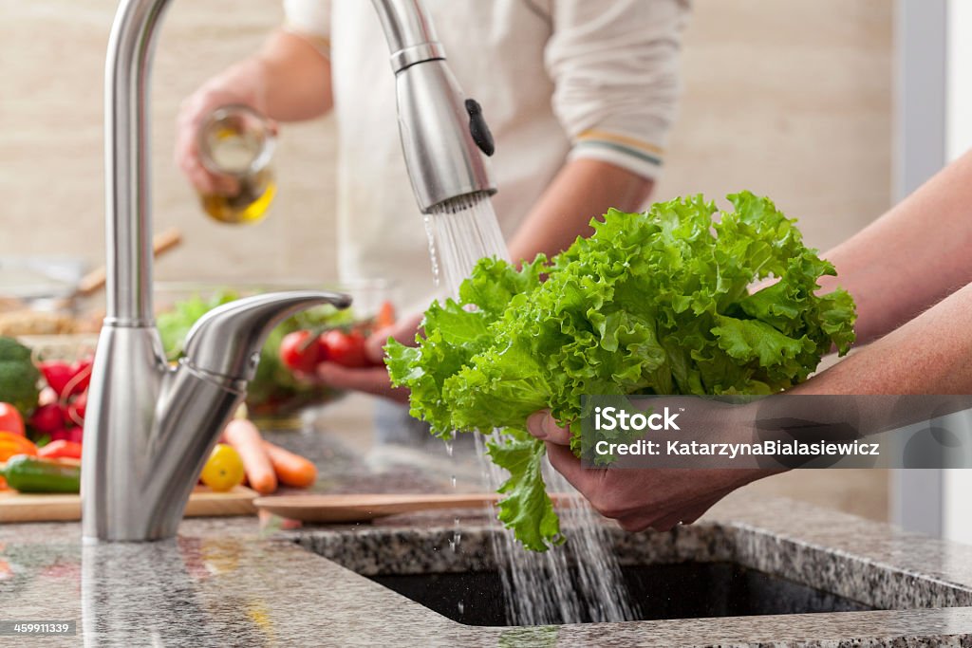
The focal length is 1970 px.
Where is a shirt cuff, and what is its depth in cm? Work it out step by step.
Location: (619, 152)
Edges: (574, 139), (662, 162)
Apparent span = √((662 - 574)² + (162 - 139)²) = 91 px
Actual span ≈ 8.9 cm
Distance = focal length × actual span / apparent span = 1970 × 8.9 / 91 = 192.7 cm
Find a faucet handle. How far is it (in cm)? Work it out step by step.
Location: (247, 329)
Edges: (185, 361), (338, 292)
Apparent span = √((338 - 185)² + (361 - 292)²) = 168 px
Actual span ≈ 12.6 cm
Distance = focal length × actual span / apparent span = 1970 × 12.6 / 168 = 147.8 cm
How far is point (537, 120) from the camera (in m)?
2.294
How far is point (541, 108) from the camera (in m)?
2.300
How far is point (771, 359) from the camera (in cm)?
121.3
